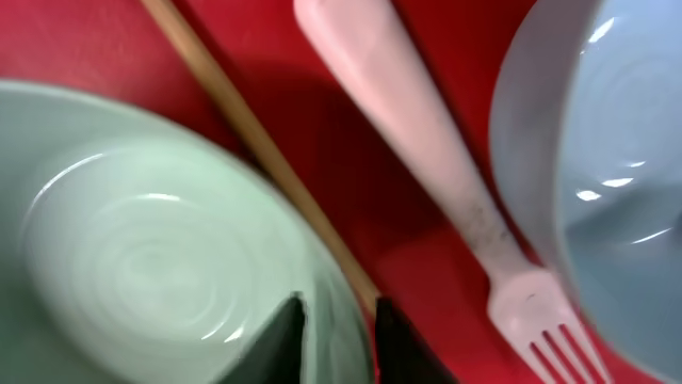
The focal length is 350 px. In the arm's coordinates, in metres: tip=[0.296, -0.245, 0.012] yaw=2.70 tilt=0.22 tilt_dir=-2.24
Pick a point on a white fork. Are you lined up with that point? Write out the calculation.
White fork: pixel (448, 182)
Spot straight below the gripper: (337, 300)
Gap right in the picture ≈ 0.034 m
Gap up in the picture ≈ 0.034 m
Picture right, in the arm's axes = (cos(yaw), sin(yaw)) = (cos(2.70), sin(2.70)) = (-0.904, 0.427)
Picture up, in the arm's axes = (-sin(yaw), cos(yaw)) = (-0.427, -0.904)
Move = gap right × picture right + gap up × picture up = 0.034 × (-0.904, 0.427) + 0.034 × (-0.427, -0.904) = (-0.045, -0.016) m
New position = tip + move = (0.296, -0.245) + (-0.045, -0.016) = (0.251, -0.261) m
Distance to move = √((-0.045)² + (-0.016)²) = 0.048 m
Lined up (within 0.02 m)? 0.048 ≥ 0.02, so no
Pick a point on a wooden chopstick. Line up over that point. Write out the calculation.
Wooden chopstick: pixel (266, 160)
Spot straight below the gripper: (337, 300)
Gap right in the picture ≈ -0.020 m
Gap up in the picture ≈ 0.040 m
Picture right, in the arm's axes = (cos(yaw), sin(yaw)) = (cos(2.70), sin(2.70)) = (-0.904, 0.427)
Picture up, in the arm's axes = (-sin(yaw), cos(yaw)) = (-0.427, -0.904)
Move = gap right × picture right + gap up × picture up = -0.020 × (-0.904, 0.427) + 0.040 × (-0.427, -0.904) = (0.001, -0.045) m
New position = tip + move = (0.296, -0.245) + (0.001, -0.045) = (0.297, -0.290) m
Distance to move = √(0.001² + (-0.045)²) = 0.045 m
Lined up already (within 0.02 m)? 0.045 ≥ 0.02, so no
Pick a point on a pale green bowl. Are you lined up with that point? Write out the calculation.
Pale green bowl: pixel (140, 245)
Spot straight below the gripper: (337, 300)
Gap right in the picture ≈ -0.058 m
Gap up in the picture ≈ 0.016 m
Picture right, in the arm's axes = (cos(yaw), sin(yaw)) = (cos(2.70), sin(2.70)) = (-0.904, 0.427)
Picture up, in the arm's axes = (-sin(yaw), cos(yaw)) = (-0.427, -0.904)
Move = gap right × picture right + gap up × picture up = -0.058 × (-0.904, 0.427) + 0.016 × (-0.427, -0.904) = (0.046, -0.039) m
New position = tip + move = (0.296, -0.245) + (0.046, -0.039) = (0.342, -0.284) m
Distance to move = √(0.046² + (-0.039)²) = 0.060 m
Lined up (within 0.02 m)? 0.060 ≥ 0.02, so no
